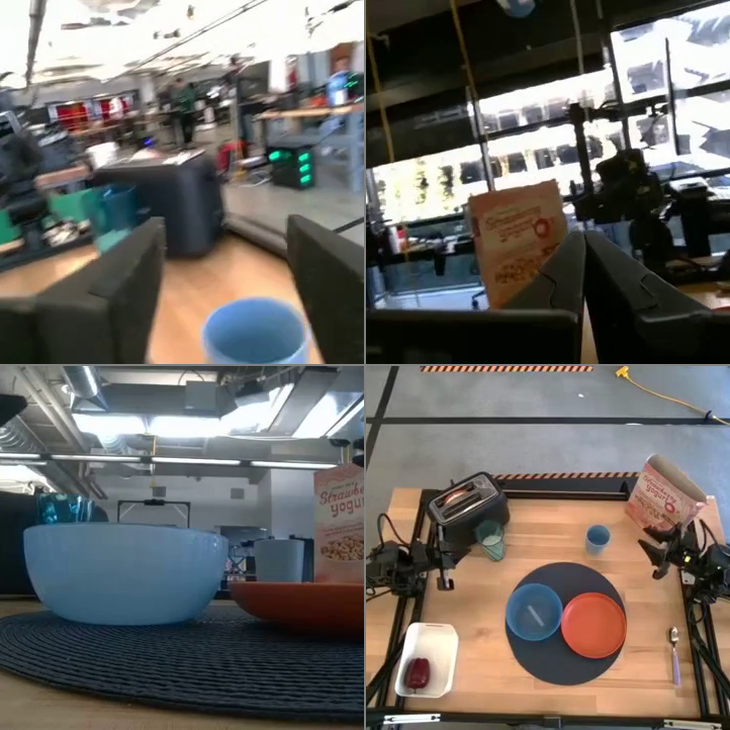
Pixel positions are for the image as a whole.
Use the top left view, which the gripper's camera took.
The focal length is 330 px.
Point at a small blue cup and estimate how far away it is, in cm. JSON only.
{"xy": [256, 329], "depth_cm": 28.1}
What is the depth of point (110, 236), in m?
0.51
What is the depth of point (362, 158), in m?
3.60
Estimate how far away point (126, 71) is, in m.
5.29
